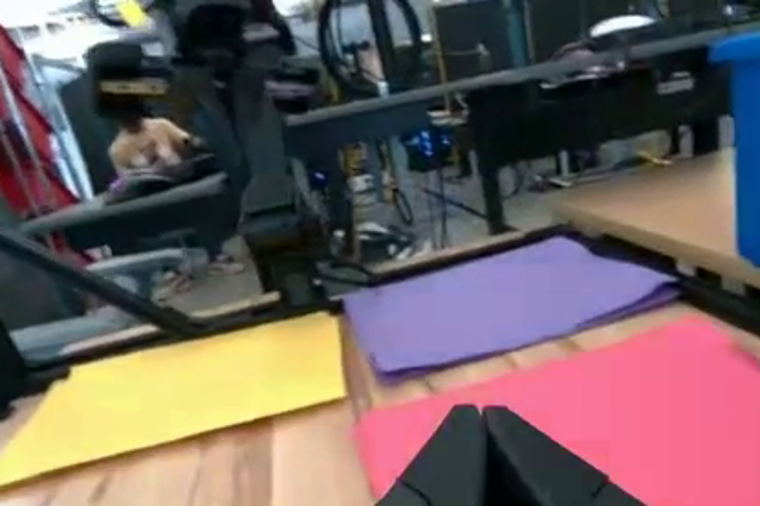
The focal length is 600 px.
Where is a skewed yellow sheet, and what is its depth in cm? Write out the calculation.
Pixel: (138, 400)
Endpoints: (17, 432), (339, 348)
Size in the image = √((339 − 17)² + (432 − 348)²) = 333 px
Actual size ≈ 33.1 cm
Depth = focal length × actual size / size in the image = 600 × 33.1 / 333 = 59.6 cm
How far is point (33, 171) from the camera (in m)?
2.468
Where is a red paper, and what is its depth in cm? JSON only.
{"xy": [716, 439], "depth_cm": 38.1}
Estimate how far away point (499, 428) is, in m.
0.094
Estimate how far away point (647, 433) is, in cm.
39.9
